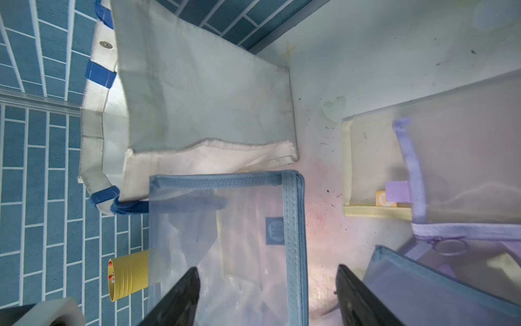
Which half of the photo could be discarded by mistake without losing the orange tag seen at (382, 199), left or right?
[1] left
[2] right

1

From the camera's view, to sweep the orange tag seen at (382, 199) away from the gripper, do you sweep to the right?
[1] yes
[2] no

1

